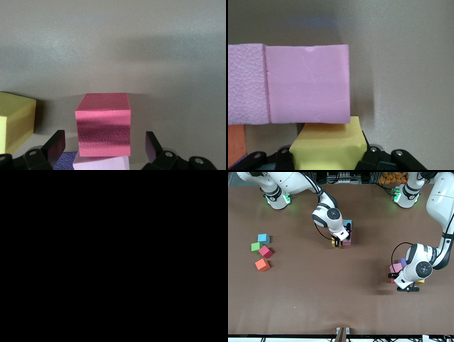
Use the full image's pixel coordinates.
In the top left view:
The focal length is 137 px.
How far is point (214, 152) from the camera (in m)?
0.223
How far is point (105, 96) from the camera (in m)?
0.191
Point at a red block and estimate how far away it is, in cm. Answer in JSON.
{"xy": [103, 124], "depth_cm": 15.3}
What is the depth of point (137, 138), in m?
0.222
